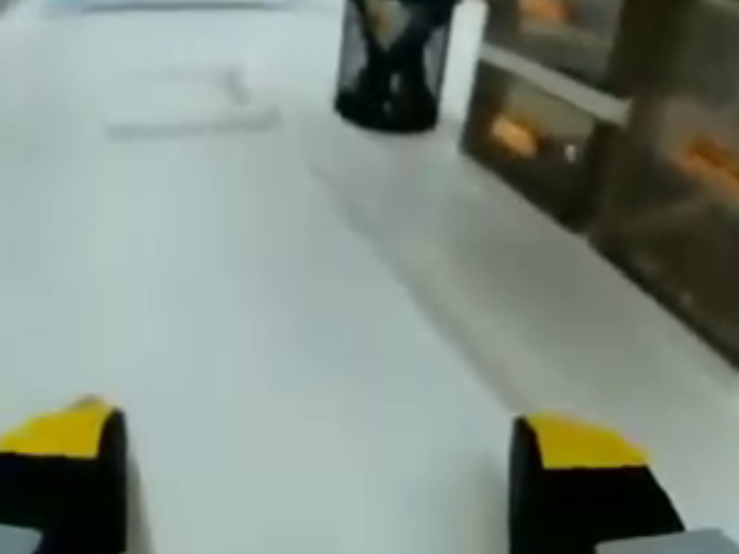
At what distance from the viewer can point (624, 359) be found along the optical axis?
0.189m

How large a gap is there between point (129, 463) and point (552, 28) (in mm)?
253

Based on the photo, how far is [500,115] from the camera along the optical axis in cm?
27.7

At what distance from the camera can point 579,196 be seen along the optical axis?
0.238 metres

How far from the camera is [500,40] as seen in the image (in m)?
0.262

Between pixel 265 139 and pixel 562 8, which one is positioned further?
pixel 265 139

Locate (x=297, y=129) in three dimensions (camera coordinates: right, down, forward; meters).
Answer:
(-0.047, -0.096, 0.332)

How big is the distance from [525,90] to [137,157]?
218 mm

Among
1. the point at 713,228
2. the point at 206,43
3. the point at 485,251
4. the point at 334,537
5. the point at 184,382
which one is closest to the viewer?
the point at 334,537

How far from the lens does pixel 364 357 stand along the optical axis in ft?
0.585

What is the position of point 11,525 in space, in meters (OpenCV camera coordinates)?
(-0.054, 0.043, 0.062)

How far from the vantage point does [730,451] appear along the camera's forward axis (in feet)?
0.495

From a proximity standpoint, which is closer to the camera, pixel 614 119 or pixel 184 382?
pixel 184 382

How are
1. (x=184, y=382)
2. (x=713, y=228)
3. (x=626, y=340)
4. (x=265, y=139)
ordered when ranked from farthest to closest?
(x=265, y=139)
(x=626, y=340)
(x=713, y=228)
(x=184, y=382)

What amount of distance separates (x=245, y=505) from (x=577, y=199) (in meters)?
0.199

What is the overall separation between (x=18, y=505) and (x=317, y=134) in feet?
0.970

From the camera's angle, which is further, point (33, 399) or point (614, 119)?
point (614, 119)

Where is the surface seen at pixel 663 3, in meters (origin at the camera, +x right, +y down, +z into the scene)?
(0.124, -0.103, 0.168)

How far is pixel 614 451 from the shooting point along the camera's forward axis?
0.306ft

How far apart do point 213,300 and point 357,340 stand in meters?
0.055

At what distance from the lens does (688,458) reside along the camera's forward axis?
149 mm

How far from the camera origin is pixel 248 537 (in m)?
0.119

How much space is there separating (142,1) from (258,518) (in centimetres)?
78.3
